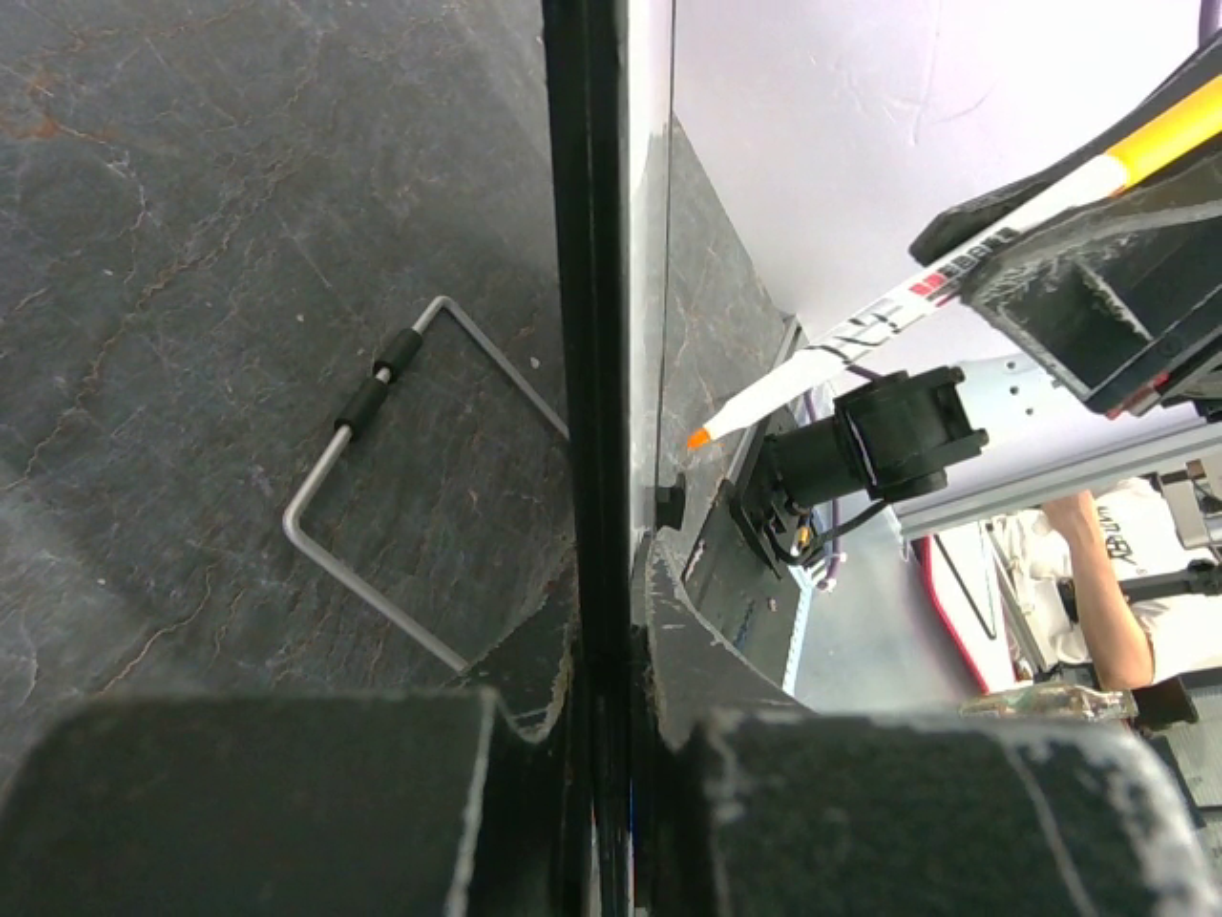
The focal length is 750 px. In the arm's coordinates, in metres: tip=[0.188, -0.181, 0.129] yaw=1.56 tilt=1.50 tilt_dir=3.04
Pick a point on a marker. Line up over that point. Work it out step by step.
Marker: at (1190, 123)
Going straight down, the gripper lands at: (273, 686)
Offset right in the image: about 0.070 m
Offset up in the image: about 0.105 m
Image right, in the arm's axes = (cos(yaw), sin(yaw)) = (cos(1.56), sin(1.56)) = (0.011, 1.000)
Image up, in the arm's axes = (-sin(yaw), cos(yaw)) = (-1.000, 0.011)
Move = offset right * image right + offset up * image up = 0.070 * (0.011, 1.000) + 0.105 * (-1.000, 0.011) = (-0.104, 0.071) m
Target = tip + move = (0.188, -0.181) + (-0.104, 0.071) = (0.084, -0.110) m
Distance to move = sqrt((-0.104)^2 + 0.071^2) = 0.126 m
Lined up to begin with (within 0.02 m)? 0.126 >= 0.02, so no
